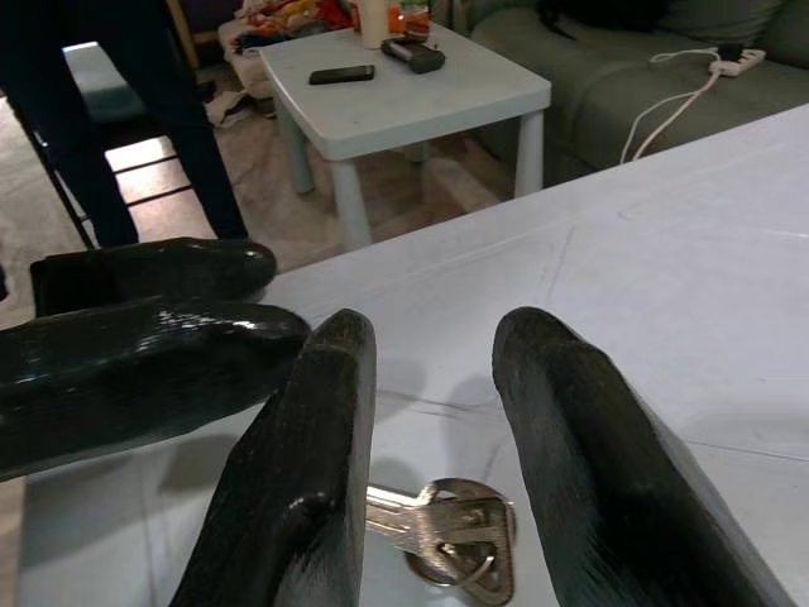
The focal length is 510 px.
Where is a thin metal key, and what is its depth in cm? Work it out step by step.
Position in the image: (453, 530)
Endpoints: (391, 540), (512, 542)
Apparent size = sqrt((512 - 391)^2 + (542 - 540)^2) = 121 px
True size: about 2.9 cm
Depth = focal length * true size / apparent size = 510 * 2.9 / 121 = 12.2 cm
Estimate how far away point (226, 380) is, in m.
0.106
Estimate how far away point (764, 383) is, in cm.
15.6
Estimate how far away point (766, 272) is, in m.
0.193
